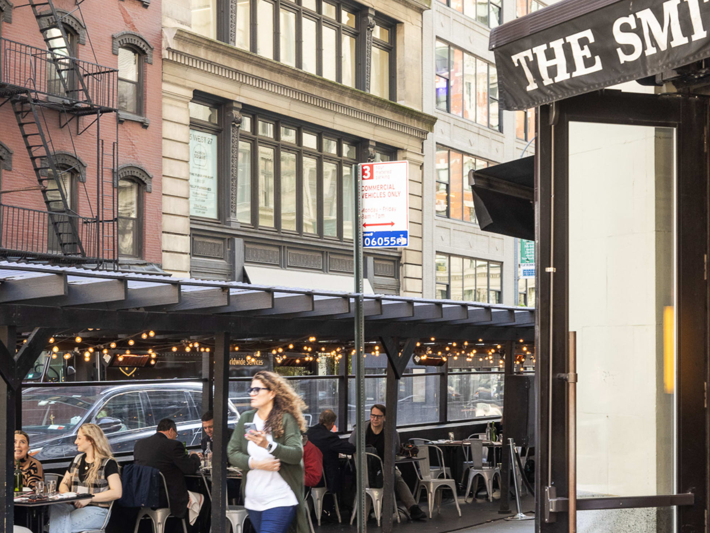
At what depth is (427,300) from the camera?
15490mm

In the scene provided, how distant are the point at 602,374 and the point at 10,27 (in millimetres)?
18838

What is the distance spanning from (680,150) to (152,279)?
5.33 m

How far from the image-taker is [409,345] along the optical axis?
16173 millimetres

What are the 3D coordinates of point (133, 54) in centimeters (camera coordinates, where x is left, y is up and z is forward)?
(441, 421, 2618)

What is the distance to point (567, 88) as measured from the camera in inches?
234

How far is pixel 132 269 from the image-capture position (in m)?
25.1

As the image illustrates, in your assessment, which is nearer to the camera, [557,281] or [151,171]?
[557,281]

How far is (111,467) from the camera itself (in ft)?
40.9

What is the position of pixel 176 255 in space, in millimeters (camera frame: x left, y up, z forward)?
(3639, 218, 26698)

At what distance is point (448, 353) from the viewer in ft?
74.1

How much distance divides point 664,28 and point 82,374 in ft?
57.6

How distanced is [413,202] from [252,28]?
339 inches

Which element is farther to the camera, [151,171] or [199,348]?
[151,171]

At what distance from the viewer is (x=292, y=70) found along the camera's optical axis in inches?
1193

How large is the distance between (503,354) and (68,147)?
8981mm

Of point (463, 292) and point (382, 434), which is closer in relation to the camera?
point (382, 434)

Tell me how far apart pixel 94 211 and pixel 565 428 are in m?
19.4

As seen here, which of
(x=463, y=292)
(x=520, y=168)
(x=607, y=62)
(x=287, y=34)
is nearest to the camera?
(x=607, y=62)

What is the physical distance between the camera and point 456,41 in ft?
128

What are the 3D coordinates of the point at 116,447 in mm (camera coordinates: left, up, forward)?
(3275, -2476, 17889)

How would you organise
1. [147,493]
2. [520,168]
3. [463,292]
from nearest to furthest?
[520,168]
[147,493]
[463,292]

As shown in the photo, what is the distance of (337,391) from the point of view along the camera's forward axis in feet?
71.0
